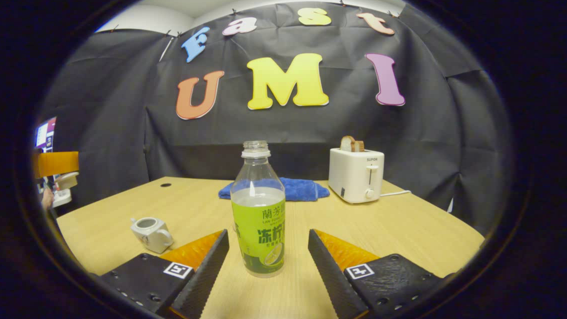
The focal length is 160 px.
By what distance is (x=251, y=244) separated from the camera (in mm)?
158

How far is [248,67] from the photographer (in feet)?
2.236

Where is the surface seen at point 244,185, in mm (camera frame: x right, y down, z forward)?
(-40, 31, 162)

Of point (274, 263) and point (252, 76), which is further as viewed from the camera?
point (252, 76)

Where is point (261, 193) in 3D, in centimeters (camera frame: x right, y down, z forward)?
(-2.2, 4.0, 15.9)

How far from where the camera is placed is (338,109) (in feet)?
2.011

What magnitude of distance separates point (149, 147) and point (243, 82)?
0.844 m

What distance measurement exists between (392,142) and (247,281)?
0.736 m

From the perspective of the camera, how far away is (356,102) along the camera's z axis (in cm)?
58.4

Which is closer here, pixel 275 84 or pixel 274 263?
pixel 274 263

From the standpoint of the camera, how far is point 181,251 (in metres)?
0.082

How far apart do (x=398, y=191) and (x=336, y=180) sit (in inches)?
9.98

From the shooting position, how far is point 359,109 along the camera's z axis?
0.588 m

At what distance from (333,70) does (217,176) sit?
0.815 m

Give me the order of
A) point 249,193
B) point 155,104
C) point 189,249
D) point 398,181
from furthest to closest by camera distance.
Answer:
1. point 155,104
2. point 398,181
3. point 249,193
4. point 189,249

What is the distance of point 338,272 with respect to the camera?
68mm

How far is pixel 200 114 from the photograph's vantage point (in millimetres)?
765

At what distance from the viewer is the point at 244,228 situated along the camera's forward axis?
0.158m

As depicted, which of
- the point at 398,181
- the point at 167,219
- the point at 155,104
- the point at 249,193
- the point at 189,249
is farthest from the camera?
the point at 155,104

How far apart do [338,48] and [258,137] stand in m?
0.657

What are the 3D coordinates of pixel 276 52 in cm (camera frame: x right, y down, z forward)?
(-2.2, -61.7, 63.9)

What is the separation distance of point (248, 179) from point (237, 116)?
64.2 cm

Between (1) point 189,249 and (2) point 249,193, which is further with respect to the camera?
(2) point 249,193
